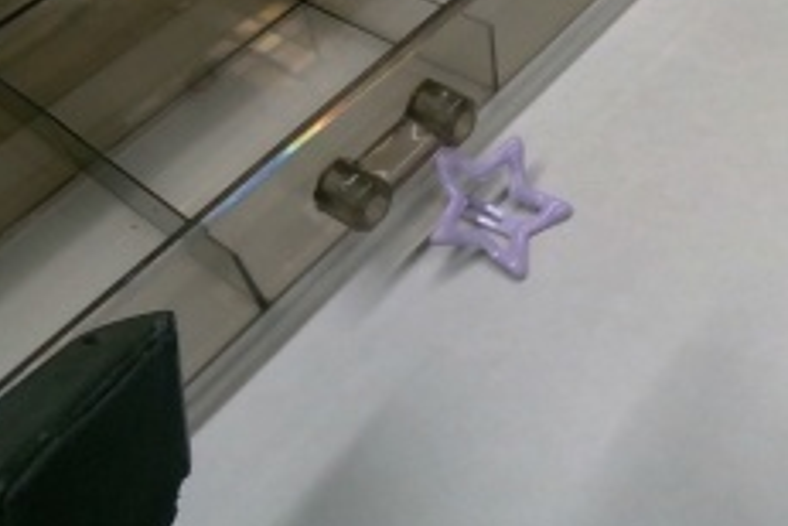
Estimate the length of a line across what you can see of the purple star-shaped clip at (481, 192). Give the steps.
True span ≈ 2.6 cm
Opposite edges: (439, 175), (558, 225)
Apparent span = √((558 − 439)² + (225 − 175)²) = 129 px
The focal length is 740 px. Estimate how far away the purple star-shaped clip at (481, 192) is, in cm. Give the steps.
Distance from the camera = focal length × true span / apparent span = 740 × 2.6 / 129 = 14.9 cm
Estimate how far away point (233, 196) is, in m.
0.121
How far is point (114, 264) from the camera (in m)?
0.159
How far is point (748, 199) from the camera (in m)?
0.144
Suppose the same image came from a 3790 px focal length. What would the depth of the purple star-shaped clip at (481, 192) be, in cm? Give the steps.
Distance from the camera = focal length × true span / apparent span = 3790 × 2.6 / 129 = 76.4 cm
